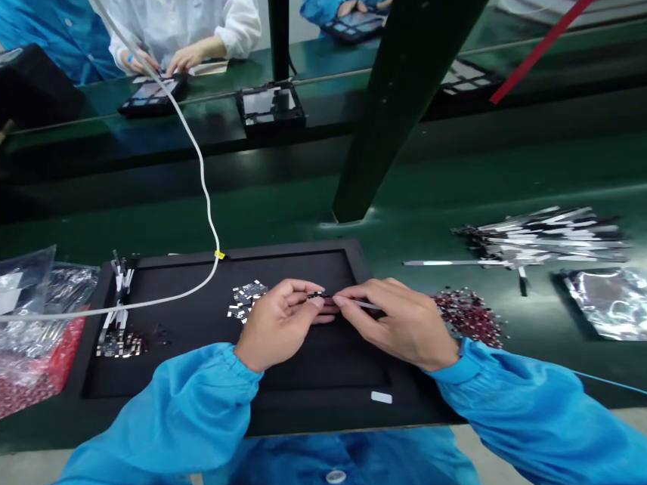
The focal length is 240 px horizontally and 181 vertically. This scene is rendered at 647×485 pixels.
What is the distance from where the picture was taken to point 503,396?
0.809 feet

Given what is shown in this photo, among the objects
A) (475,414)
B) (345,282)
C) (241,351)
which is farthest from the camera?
(345,282)

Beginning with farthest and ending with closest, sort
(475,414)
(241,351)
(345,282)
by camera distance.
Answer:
(345,282) → (475,414) → (241,351)

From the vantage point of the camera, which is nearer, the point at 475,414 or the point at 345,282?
the point at 475,414

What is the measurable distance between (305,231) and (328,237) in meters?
0.040

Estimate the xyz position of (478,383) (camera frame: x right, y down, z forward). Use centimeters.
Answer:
(13.5, 17.2, 25.1)

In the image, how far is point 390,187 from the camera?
19.76 inches

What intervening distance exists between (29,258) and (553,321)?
84.0cm

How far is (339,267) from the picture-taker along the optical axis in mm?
377

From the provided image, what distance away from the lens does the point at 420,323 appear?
235 mm

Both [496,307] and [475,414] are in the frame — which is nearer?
[475,414]

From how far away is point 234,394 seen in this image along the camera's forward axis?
196mm

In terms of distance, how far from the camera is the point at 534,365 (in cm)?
26.5

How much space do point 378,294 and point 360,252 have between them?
146 millimetres

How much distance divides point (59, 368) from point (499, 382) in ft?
1.663

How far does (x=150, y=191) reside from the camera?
0.853 metres

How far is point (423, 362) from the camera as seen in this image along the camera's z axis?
25.0 centimetres

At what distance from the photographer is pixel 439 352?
0.813ft

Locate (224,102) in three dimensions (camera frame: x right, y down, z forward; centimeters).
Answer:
(-44.0, -83.1, 104.0)

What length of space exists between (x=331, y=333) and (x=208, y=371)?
15.2 centimetres

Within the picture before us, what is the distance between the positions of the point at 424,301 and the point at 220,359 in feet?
0.691

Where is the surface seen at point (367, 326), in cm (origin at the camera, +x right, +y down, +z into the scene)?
(4.2, 11.3, 25.3)
